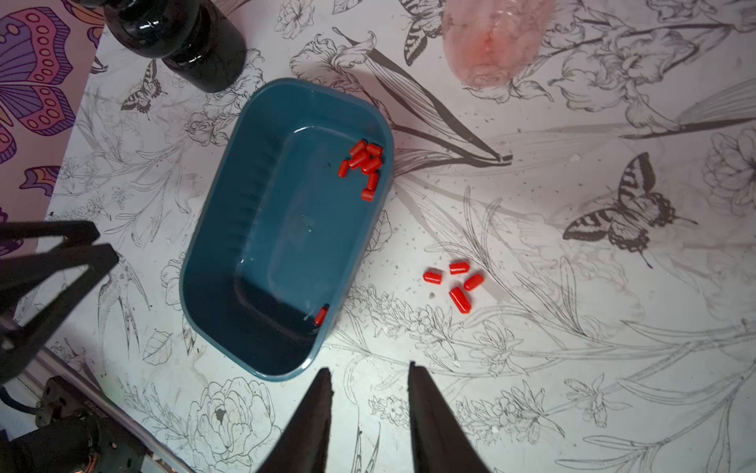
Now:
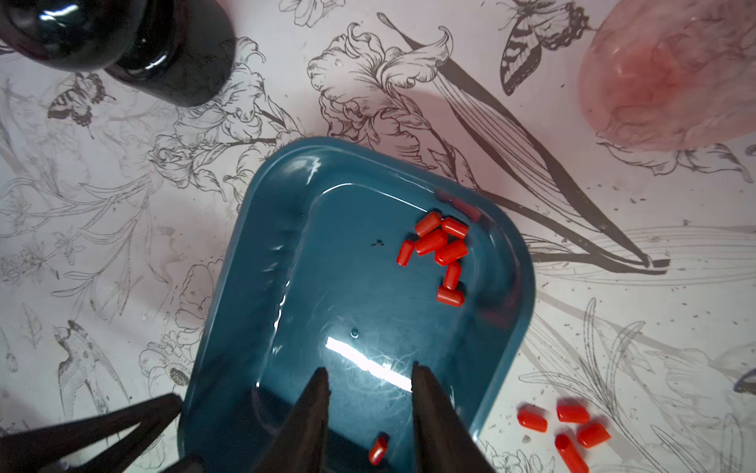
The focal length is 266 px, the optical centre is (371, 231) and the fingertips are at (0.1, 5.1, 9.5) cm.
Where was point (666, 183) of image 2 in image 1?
[505, 107]
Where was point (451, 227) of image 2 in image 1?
[371, 148]
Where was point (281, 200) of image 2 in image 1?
[263, 130]
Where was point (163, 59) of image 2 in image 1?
[200, 57]
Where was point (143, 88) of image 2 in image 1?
[187, 76]
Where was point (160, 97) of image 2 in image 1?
[196, 85]
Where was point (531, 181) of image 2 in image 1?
[425, 116]
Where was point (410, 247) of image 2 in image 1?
[346, 164]
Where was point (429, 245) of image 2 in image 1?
[357, 160]
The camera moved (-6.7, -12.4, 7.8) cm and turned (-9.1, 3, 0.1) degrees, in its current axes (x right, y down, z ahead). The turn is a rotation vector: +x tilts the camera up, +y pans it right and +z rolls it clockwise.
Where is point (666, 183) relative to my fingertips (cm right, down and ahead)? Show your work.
In image 1: (505, 107)
Lens distortion: small
Corrected for the turn = (505, 107) rotated by (9.1, -3, -0.1) degrees = (499, 55)
Disparity in x = 499 - 666 = -167 px
Pixels from centre = 499 - 371 = 128 px
Depth = (focal length · move right - pixels from centre · move ahead) / disparity = (266 · (-6.7) - 128 · 7.8) / (-167) = (-1782.2 - 998.4) / (-167) = -2780.6 / (-167) = 16.7 cm
Right of the camera ≈ 18.6 cm
Down from the camera ≈ -2.8 cm
From the fingertips = (right, down, depth) - fingertips = (18.6, -2.8, 16.7) - (0.1, 5.1, 9.5) = (18.5, -7.9, 7.2) cm
Between the fingers? no
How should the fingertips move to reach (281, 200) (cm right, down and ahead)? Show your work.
In image 1: (263, 130)
Lens distortion: small, but non-square pixels can throw off triangulation
Depth by eye ≈ 18.1 cm
Right of the camera = (x - centre x) · depth / focal length = (281 - 371) · 18.1 / 266 = -6.1 cm
Down from the camera = (y - centre y) · depth / focal length = (200 - 231) · 18.1 / 266 = -2.1 cm
From the fingertips = (right, down, depth) - fingertips = (-6.1, -2.1, 18.1) - (0.1, 5.1, 9.5) = (-6.2, -7.2, 8.6) cm
Between the fingers? no
